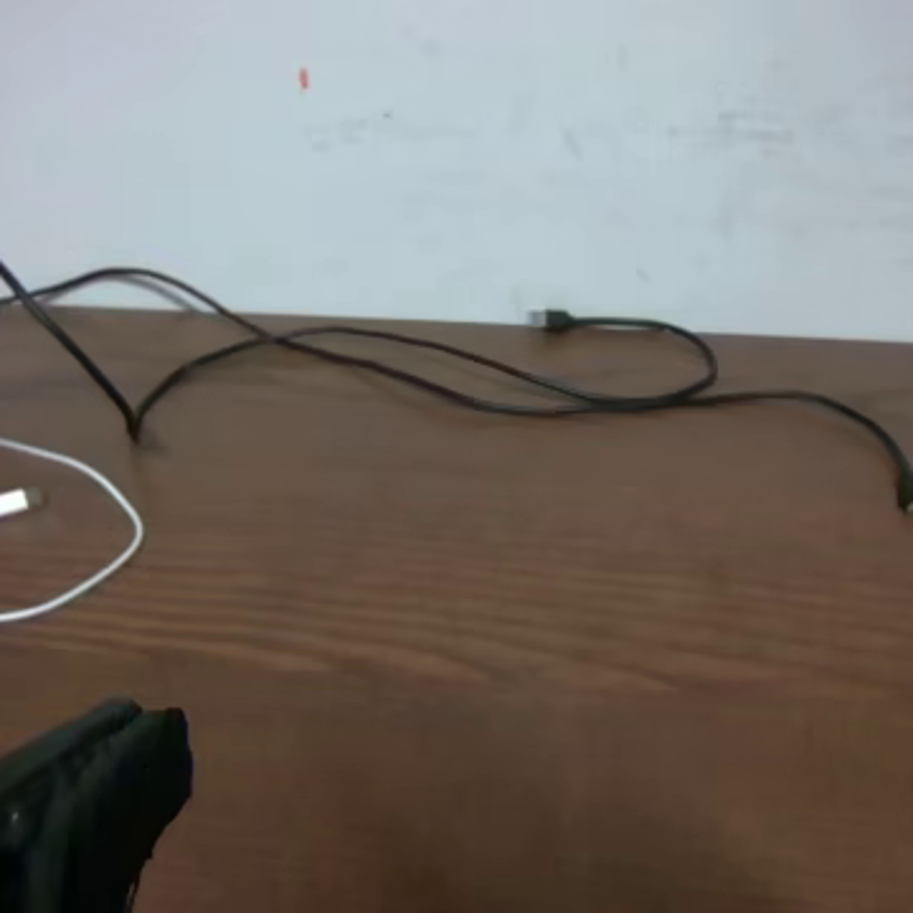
### Compute the lateral displacement of the small plug near <24, 498> from the center of the fingertips.
Options: right: 267 millimetres | left: 267 millimetres
left: 267 millimetres

### Work out how far the small plug near <24, 498> is from the camera's viewpoint.
Options: 109 millimetres | 782 millimetres | 210 millimetres | 405 millimetres
405 millimetres

